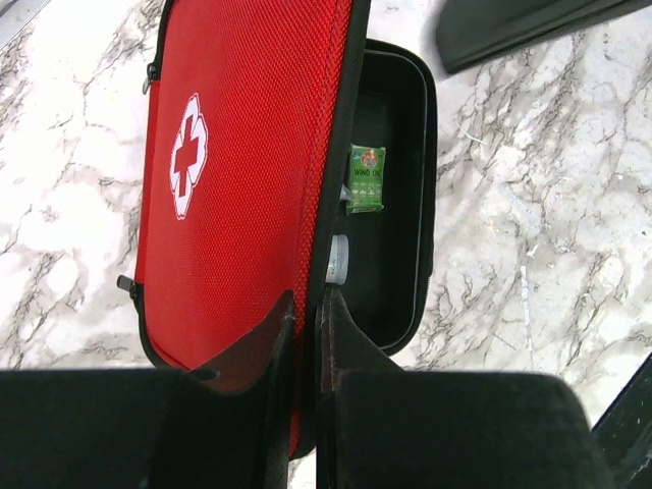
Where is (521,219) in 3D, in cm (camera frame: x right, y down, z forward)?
(20.2, -3.2, 42.0)

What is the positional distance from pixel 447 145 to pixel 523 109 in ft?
0.305

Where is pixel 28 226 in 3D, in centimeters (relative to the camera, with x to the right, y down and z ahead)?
(-28.8, -2.2, 37.6)

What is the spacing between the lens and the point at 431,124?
1.114 feet

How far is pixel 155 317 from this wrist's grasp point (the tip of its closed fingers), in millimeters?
127

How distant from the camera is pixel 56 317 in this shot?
0.377m

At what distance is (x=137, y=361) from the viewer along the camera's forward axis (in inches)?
15.05

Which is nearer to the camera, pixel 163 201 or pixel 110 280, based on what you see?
pixel 163 201

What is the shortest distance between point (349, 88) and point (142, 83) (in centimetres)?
34.0

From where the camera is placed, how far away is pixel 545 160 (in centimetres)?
42.3

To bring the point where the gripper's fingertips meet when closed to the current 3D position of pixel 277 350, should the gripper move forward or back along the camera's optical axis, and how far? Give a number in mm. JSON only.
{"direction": "back", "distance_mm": 59}

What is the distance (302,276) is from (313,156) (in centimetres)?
3.9

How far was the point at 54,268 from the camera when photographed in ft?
1.239

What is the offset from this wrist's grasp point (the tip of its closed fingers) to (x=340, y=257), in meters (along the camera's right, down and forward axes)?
(0.017, -0.012, 0.213)

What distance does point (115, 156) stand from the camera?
38.4cm

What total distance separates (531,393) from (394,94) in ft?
1.198

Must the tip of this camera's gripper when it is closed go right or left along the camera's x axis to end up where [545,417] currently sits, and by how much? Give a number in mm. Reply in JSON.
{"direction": "right", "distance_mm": 25}

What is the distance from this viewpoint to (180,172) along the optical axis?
0.671 ft

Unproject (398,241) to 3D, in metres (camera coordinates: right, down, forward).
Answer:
(0.066, -0.008, 0.384)

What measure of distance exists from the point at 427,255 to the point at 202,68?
0.218 metres

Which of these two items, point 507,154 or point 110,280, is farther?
point 507,154

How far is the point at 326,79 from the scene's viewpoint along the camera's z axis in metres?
0.130

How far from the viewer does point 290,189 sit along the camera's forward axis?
5.43 inches

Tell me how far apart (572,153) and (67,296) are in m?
0.535

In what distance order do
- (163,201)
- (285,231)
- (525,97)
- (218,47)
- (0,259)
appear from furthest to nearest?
(525,97) > (0,259) > (163,201) > (218,47) > (285,231)

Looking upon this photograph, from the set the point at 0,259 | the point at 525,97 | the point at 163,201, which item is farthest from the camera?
the point at 525,97
